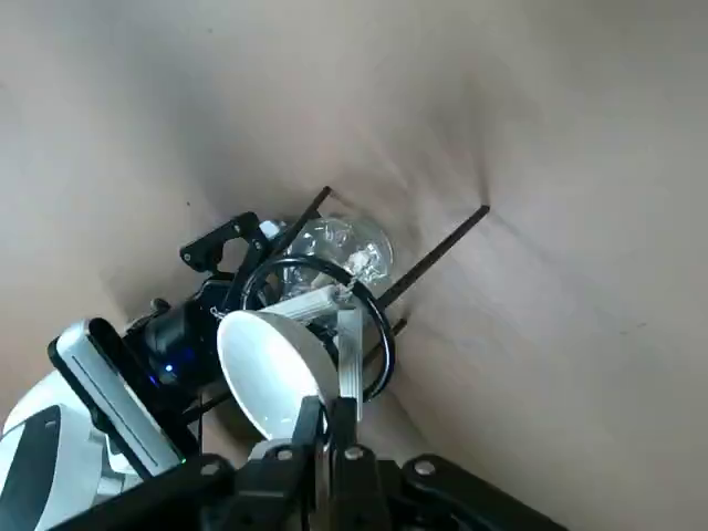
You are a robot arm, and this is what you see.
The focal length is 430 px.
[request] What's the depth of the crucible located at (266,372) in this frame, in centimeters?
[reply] It's roughly 17.7 cm from the lens.
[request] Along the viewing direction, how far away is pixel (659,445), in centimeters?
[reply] It's about 28.5 cm away.
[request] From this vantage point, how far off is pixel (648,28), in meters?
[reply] I'd say 0.202 m.
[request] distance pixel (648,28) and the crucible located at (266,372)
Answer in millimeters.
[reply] They're about 237 mm apart.
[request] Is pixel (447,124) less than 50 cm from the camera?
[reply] Yep
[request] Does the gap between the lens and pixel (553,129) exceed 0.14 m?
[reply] Yep
